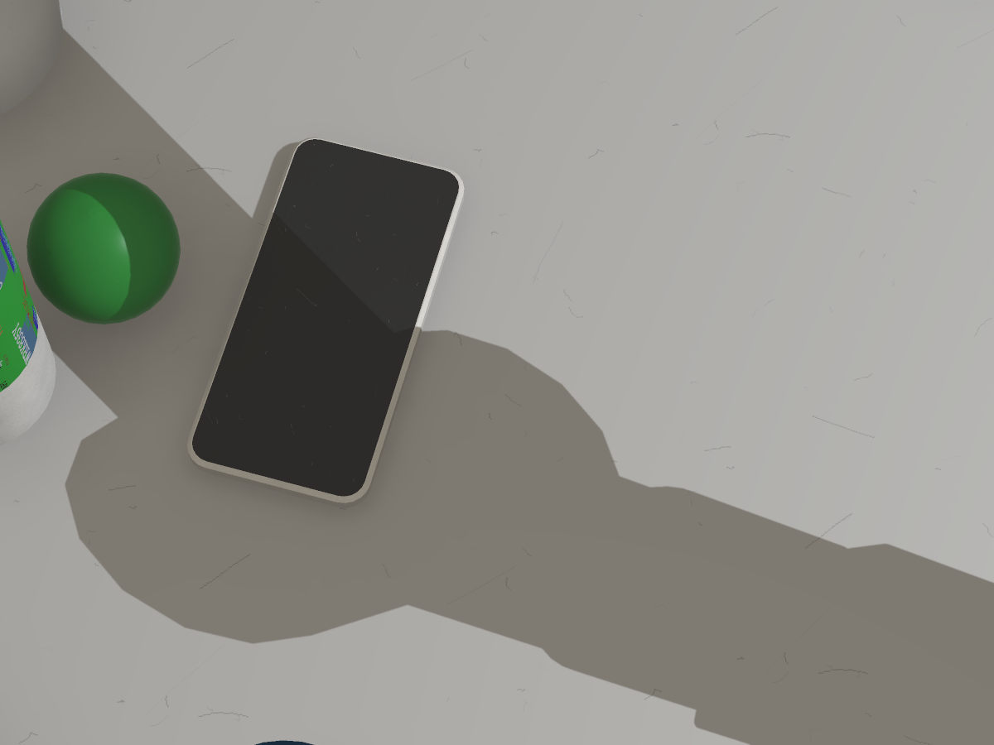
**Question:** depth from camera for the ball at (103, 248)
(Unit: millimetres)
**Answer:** ~844 mm

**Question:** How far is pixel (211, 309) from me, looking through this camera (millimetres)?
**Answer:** ~894 mm

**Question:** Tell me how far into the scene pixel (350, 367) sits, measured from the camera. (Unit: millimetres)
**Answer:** ~875 mm

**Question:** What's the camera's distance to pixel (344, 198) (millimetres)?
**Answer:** ~905 mm

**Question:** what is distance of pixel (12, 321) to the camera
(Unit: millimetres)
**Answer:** ~811 mm

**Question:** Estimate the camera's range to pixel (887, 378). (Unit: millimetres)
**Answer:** ~883 mm

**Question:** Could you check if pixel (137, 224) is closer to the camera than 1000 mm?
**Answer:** yes

